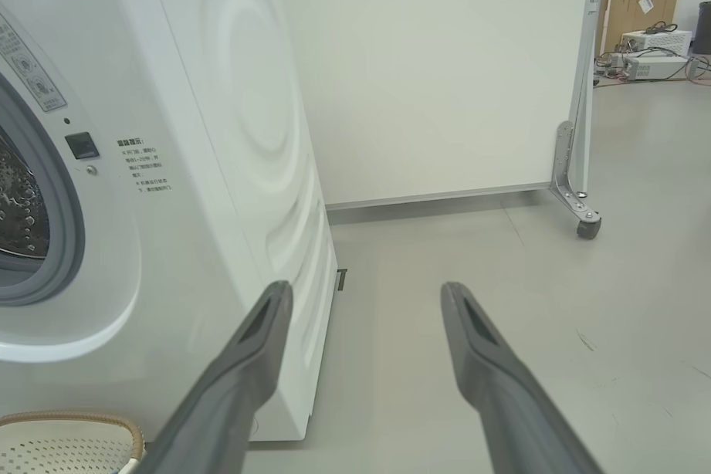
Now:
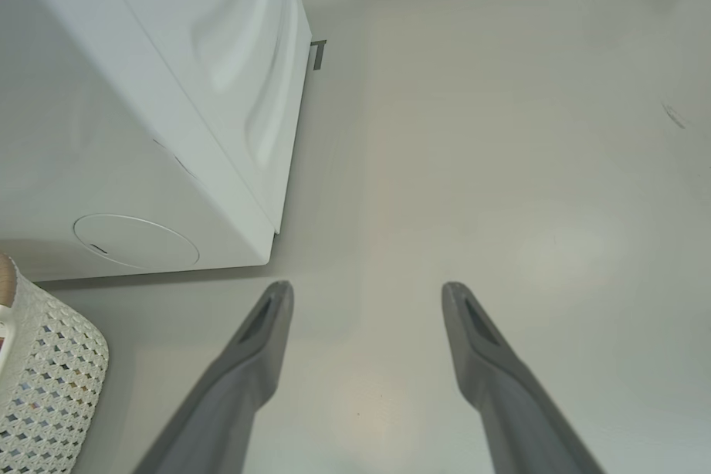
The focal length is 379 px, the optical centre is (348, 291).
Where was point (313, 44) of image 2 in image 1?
[338, 271]
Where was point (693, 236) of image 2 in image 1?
[604, 429]
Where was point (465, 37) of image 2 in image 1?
[443, 276]
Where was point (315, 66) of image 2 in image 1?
[339, 288]
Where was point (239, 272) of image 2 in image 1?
[283, 446]
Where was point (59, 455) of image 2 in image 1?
out of view
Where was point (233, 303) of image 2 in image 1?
[273, 468]
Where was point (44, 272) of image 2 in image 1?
hidden
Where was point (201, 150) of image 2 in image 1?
[281, 364]
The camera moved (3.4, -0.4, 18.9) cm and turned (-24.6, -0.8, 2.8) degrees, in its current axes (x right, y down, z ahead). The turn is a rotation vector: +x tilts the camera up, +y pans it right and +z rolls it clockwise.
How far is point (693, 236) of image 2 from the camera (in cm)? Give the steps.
In image 1: (604, 429)
Lens distortion: too large to triangulate
Depth by eye ≈ 35.3 cm
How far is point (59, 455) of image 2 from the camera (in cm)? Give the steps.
In image 1: out of view, so can't triangulate
Depth by eye ≈ 34.4 cm
